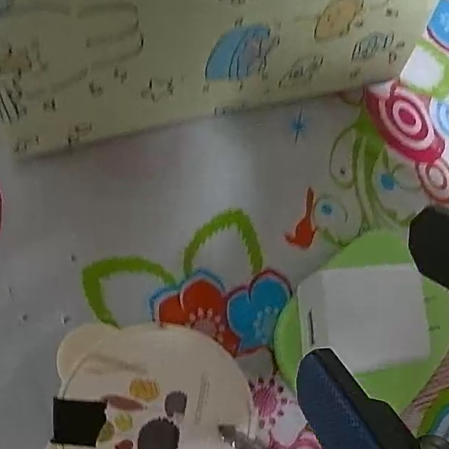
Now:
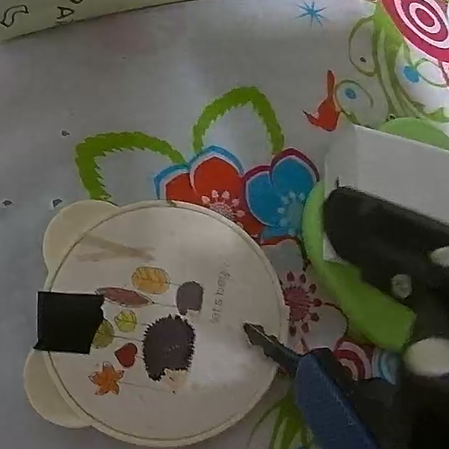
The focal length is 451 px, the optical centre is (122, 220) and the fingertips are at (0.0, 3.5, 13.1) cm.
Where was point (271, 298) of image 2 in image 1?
[243, 401]
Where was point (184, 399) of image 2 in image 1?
out of view
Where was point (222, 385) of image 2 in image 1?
out of view
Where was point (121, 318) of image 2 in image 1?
[120, 419]
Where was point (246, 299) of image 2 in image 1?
[222, 403]
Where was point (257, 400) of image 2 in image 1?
out of view
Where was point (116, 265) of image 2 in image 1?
[116, 377]
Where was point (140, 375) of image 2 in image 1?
out of view
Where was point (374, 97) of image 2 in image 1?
[349, 210]
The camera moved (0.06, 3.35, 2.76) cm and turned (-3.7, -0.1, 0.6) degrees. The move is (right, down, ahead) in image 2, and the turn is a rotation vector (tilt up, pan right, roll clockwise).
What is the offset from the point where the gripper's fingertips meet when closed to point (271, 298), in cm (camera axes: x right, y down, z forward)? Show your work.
In image 1: (243, 401)
Lens distortion: too large to triangulate
Estimated depth ≈ 12.9 cm
Right of the camera ≈ 4.5 cm
Down from the camera ≈ 2.3 cm
From the fingertips = (right, down, depth) - fingertips = (4.5, 2.3, 12.9) - (0.0, 3.5, 13.1) = (4.5, -1.2, -0.2) cm
Would closing now pinch that exact spot? maybe
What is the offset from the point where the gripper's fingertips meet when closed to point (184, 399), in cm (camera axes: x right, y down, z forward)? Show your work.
In image 1: out of view, so can't triangulate
Estimated depth ≈ 12.1 cm
Right of the camera ≈ 1.8 cm
Down from the camera ≈ 5.1 cm
From the fingertips = (right, down, depth) - fingertips = (1.8, 5.1, 12.1) - (0.0, 3.5, 13.1) = (1.8, 1.6, -1.0) cm
Would closing now pinch that exact spot? maybe
